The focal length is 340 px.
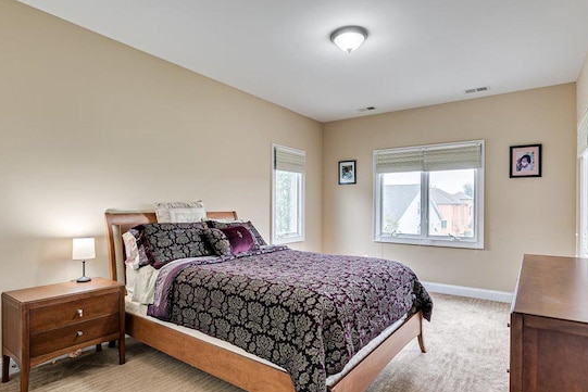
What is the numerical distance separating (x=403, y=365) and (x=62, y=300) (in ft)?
8.53

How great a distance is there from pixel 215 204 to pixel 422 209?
120 inches

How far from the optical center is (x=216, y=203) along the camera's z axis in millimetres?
4066

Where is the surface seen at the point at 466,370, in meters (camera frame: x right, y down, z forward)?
(1.34, 1.36, 2.58)

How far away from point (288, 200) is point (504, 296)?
10.7 ft

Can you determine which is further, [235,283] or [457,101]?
[457,101]

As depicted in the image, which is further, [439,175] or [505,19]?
[439,175]

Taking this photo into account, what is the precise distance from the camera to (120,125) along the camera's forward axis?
125 inches

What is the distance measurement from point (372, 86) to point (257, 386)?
3.57m

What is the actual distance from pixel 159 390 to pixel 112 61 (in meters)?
2.83

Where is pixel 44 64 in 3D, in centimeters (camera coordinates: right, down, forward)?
(-200, -105, 269)

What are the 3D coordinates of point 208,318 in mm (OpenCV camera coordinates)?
(-580, 831, 2234)

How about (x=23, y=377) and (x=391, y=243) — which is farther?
(x=391, y=243)

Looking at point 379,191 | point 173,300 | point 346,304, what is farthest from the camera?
point 379,191

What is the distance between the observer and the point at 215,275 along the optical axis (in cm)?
235

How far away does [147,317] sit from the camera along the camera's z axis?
8.84 feet

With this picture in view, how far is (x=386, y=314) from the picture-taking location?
232 cm

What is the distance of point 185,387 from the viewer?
7.58 feet

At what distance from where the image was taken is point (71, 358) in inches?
106

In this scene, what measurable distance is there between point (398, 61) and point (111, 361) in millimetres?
3828

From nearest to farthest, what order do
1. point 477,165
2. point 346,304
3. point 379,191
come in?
point 346,304 → point 477,165 → point 379,191

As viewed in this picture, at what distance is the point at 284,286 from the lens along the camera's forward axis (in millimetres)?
2048

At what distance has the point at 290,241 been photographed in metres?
5.23
